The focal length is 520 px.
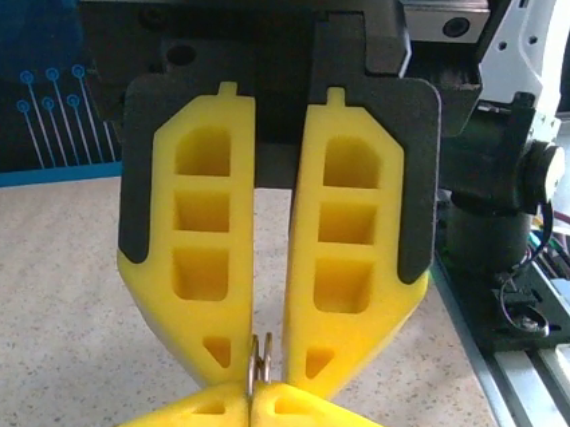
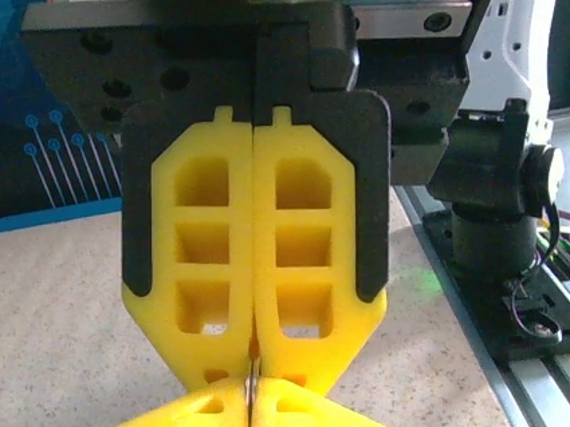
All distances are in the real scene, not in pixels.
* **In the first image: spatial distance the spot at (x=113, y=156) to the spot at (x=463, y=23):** 68.3 centimetres
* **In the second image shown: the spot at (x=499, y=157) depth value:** 36.2 centimetres
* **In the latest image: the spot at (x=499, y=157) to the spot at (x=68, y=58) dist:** 31.6 centimetres
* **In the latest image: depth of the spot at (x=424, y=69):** 13.1 centimetres
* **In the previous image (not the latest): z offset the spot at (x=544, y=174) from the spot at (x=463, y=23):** 23.5 centimetres
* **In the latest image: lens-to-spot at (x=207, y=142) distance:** 10.0 centimetres
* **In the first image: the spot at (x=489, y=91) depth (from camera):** 36.8 centimetres
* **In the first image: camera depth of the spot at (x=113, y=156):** 74.3 centimetres
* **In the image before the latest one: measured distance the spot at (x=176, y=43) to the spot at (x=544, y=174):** 31.8 centimetres
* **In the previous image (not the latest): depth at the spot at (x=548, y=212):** 38.8 centimetres
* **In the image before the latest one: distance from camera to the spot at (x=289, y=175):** 15.4 centimetres
